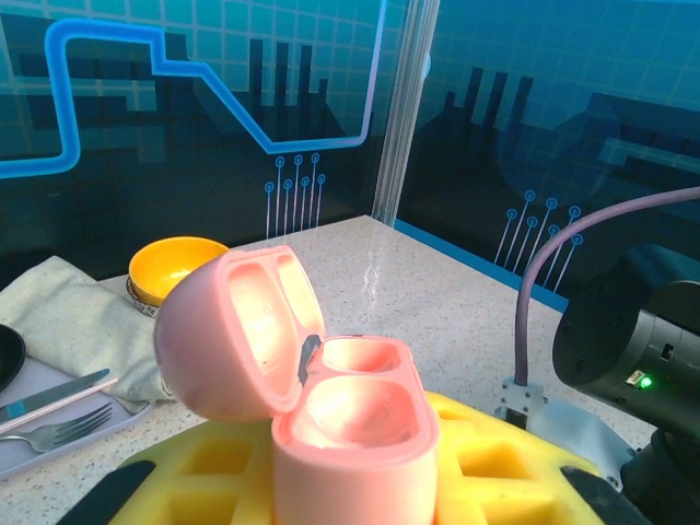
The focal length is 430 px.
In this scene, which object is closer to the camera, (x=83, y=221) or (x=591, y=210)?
(x=83, y=221)

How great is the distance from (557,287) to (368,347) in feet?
2.250

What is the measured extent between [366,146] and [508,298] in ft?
1.230

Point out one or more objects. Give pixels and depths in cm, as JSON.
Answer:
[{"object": "salmon-pink charging case", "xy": [356, 428], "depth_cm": 6.4}]

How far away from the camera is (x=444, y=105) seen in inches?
29.58

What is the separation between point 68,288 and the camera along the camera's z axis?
444 mm

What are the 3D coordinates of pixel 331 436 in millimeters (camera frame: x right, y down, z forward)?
(-3, 24, 59)

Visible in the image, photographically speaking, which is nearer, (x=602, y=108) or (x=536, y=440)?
(x=536, y=440)

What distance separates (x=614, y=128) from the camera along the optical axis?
1.906 ft

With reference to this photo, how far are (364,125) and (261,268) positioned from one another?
0.742 metres

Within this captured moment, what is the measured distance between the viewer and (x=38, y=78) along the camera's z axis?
1.375 feet

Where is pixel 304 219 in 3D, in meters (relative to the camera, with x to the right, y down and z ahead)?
(-0.081, -0.076, 0.762)

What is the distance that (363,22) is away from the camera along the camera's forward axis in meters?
0.672

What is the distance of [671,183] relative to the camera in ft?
1.806

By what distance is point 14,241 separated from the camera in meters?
0.461

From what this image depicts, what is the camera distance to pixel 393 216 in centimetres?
88.2

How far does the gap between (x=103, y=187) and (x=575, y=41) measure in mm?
653

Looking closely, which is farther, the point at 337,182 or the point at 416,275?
the point at 337,182
